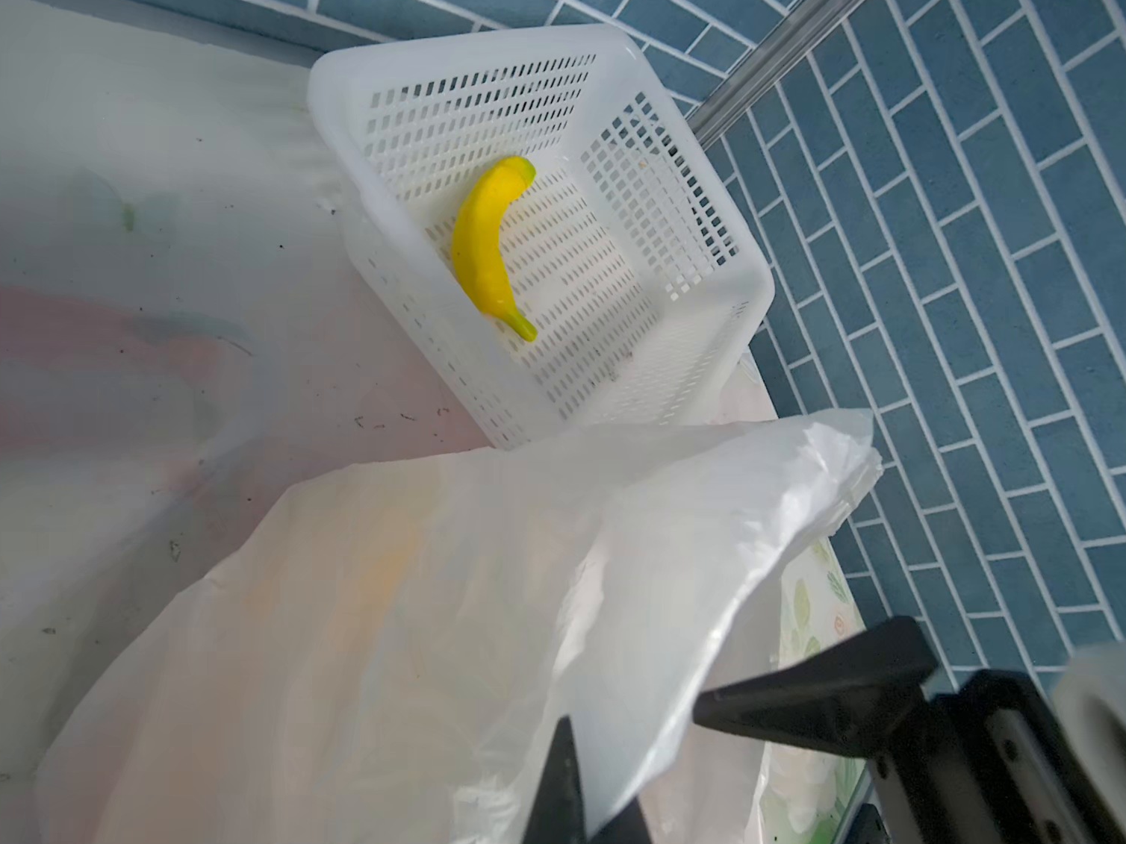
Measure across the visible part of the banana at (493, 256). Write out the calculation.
True size ≈ 11.6 cm
Endpoints: (493, 166), (494, 316)
Apparent size = √((494 − 493)² + (316 − 166)²) = 150 px
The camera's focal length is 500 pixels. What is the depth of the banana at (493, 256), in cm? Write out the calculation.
Depth = focal length × true size ÷ apparent size = 500 × 11.6 ÷ 150 = 38.7 cm
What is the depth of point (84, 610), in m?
0.21
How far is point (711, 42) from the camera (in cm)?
54.0
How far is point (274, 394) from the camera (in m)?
0.28
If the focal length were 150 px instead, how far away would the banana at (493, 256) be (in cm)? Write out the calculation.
Depth = focal length × true size ÷ apparent size = 150 × 11.6 ÷ 150 = 11.6 cm
